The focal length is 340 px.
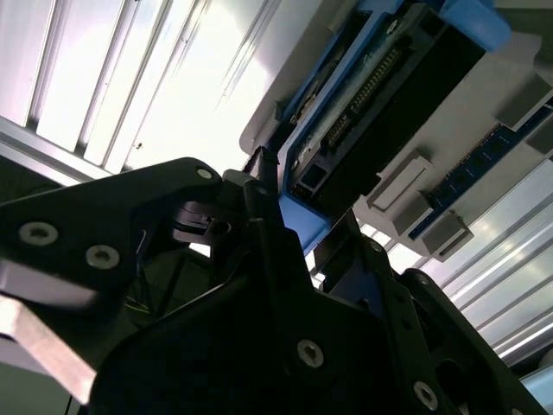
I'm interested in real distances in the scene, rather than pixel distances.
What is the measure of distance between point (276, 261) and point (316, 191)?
0.050m

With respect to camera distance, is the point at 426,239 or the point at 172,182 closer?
the point at 172,182

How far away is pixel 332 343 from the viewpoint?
0.070 metres

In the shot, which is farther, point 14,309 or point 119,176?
point 119,176

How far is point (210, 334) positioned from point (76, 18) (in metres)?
0.257

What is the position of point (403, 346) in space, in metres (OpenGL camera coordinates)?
(0.030, -0.033, -0.079)

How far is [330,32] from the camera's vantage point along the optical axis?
225mm

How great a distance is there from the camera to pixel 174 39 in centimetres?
23.8

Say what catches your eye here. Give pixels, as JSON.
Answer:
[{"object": "disk", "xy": [379, 95]}]

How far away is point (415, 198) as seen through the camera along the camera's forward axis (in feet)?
0.926

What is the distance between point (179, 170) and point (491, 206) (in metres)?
0.291

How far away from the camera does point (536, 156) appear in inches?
10.47

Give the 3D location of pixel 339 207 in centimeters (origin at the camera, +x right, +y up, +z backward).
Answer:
(2.4, -0.1, -13.0)

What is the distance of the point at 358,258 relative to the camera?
4.66 inches

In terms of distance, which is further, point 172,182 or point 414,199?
point 414,199

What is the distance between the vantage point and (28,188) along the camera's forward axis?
1.244 metres

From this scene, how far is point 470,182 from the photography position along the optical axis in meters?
0.251

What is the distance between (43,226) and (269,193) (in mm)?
66
